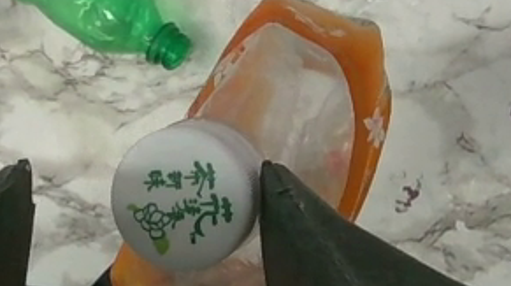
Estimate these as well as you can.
**Question:** In 'from the camera, the white cap at [187, 185] is on the ___ of the slim green bottle at [97, 0]', which option is incorrect, right or left?
**Answer:** Left.

**Question:** Suppose the wide orange bottle at [295, 93] is dragged straight away from the white cap at [187, 185]. Which way does it move in the camera's view, left or right?
**Answer:** Right.

**Question:** In a photo editor, should I drag the slim green bottle at [97, 0] left or right to bring it horizontally closer to the wide orange bottle at [295, 93]?
**Answer:** Right.

**Question:** Printing this photo line by line beginning at the top, would the wide orange bottle at [295, 93] start printing earlier than the white cap at [187, 185]?
**Answer:** Yes.

**Question:** Which would need the larger protective sleeve, the white cap at [187, 185] or the slim green bottle at [97, 0]?
**Answer:** The slim green bottle.

**Question:** Is the statement that the white cap at [187, 185] outsizes the slim green bottle at [97, 0] in real life untrue?
**Answer:** Yes.

